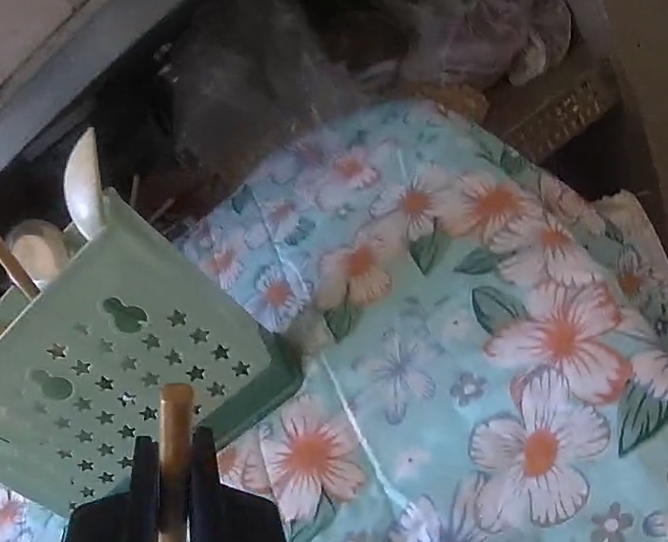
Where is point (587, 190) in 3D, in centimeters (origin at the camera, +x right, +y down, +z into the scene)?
(30.8, -9.7, 65.4)

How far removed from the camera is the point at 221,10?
611mm

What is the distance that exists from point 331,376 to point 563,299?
13.0 centimetres

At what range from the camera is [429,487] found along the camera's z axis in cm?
24.9

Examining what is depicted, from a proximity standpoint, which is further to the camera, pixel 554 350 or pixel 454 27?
pixel 454 27

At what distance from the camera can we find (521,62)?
602mm

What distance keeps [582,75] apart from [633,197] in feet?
0.442

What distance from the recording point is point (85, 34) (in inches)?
15.21

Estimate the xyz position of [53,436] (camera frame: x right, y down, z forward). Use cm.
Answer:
(-15.6, 9.5, 29.7)

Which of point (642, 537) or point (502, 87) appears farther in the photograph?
point (502, 87)

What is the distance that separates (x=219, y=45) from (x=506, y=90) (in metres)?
0.317

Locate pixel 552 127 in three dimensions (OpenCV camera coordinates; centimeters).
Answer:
(24.2, -15.2, 59.1)

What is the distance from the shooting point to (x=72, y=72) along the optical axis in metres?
0.403

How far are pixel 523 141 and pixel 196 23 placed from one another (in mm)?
379

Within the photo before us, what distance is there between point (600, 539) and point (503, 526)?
43 millimetres

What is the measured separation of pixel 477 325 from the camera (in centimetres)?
29.3

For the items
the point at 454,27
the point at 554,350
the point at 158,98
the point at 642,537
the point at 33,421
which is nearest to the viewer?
the point at 642,537

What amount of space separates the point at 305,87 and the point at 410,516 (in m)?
0.478

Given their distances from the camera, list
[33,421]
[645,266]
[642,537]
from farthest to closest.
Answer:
[645,266] > [33,421] > [642,537]

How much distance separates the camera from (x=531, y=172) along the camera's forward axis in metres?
0.492

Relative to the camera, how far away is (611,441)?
220 mm

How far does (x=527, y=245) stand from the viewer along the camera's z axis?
0.315 metres

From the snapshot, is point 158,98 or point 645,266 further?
point 158,98
